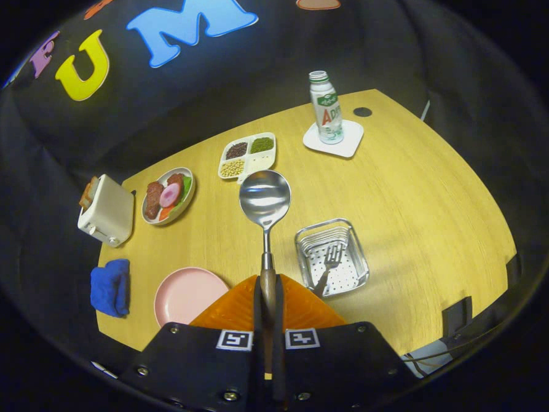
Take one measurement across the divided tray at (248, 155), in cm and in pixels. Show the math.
True span ≈ 17.9 cm
Opposite edges: (217, 171), (276, 142)
Span in the image = √((276 − 217)² + (171 − 142)²) = 66 px
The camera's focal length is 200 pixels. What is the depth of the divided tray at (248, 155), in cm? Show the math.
Distance = focal length × true span / span in the image = 200 × 17.9 / 66 = 54.2 cm
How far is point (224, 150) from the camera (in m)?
0.57
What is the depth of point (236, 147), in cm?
56.8
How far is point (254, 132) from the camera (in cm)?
60.5
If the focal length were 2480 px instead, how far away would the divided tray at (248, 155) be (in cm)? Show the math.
Distance = focal length × true span / span in the image = 2480 × 17.9 / 66 = 672.6 cm
